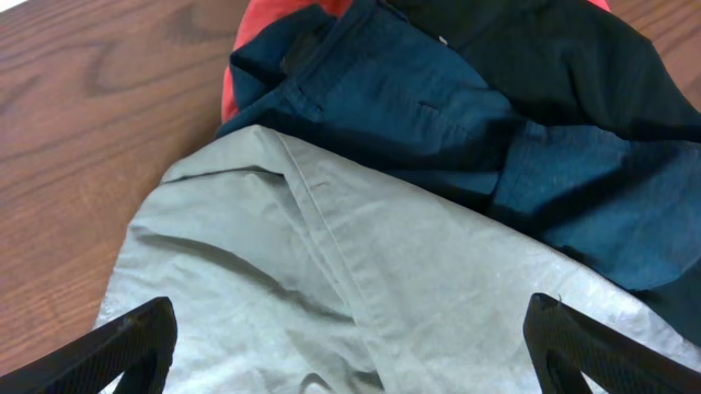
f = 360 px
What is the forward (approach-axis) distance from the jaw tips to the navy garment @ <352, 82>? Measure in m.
About 0.207m.

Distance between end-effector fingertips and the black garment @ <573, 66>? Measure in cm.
About 34.2cm.

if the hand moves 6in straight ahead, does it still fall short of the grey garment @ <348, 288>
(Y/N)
N.

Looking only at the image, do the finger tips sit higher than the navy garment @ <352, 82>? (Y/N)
N.

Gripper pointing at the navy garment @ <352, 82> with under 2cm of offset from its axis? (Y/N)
N.

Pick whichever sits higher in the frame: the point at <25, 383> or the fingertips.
The fingertips.

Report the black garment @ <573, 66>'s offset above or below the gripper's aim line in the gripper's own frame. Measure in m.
Up 0.045m.

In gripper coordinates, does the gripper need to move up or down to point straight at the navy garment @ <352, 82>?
Up.

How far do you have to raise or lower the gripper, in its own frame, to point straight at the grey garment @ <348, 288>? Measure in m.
Down 0.074m.

